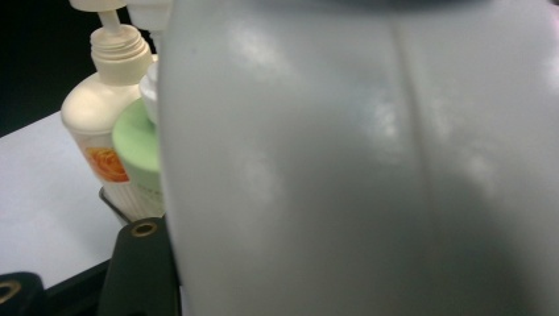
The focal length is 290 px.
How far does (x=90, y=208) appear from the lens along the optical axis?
0.332 metres

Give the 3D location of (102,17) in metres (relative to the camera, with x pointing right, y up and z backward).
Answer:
(-0.105, 0.083, -0.168)

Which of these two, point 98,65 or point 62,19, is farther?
point 62,19

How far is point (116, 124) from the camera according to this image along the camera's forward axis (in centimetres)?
15.9

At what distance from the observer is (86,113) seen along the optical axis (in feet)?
0.589

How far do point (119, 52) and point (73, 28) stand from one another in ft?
1.258

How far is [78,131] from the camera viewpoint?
0.182m

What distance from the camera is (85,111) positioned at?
0.180 metres

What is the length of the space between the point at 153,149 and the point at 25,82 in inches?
17.45

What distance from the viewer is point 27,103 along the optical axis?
43.7 centimetres

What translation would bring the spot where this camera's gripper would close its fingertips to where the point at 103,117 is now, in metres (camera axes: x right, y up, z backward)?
(-0.120, 0.032, -0.067)

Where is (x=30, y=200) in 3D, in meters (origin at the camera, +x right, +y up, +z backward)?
(-0.292, -0.051, -0.335)

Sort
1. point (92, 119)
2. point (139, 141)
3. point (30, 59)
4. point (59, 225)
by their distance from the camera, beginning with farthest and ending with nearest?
point (30, 59)
point (59, 225)
point (92, 119)
point (139, 141)

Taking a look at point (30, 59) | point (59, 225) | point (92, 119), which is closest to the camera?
point (92, 119)

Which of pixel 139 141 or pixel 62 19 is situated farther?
pixel 62 19

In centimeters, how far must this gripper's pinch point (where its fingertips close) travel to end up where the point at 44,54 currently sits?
52.0

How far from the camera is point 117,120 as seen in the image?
0.162 m

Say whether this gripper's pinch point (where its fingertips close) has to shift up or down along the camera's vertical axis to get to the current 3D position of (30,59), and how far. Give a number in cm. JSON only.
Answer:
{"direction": "up", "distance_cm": 15.4}

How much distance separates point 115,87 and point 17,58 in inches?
14.91

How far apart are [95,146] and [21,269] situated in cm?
20.0

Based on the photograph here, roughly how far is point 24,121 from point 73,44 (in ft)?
0.468

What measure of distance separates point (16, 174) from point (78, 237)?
0.142m

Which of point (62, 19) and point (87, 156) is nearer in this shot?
point (87, 156)

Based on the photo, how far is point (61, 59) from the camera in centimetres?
45.5

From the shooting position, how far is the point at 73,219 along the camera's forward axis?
1.055ft

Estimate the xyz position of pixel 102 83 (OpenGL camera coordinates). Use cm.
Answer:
(-11.5, 4.8, -18.5)
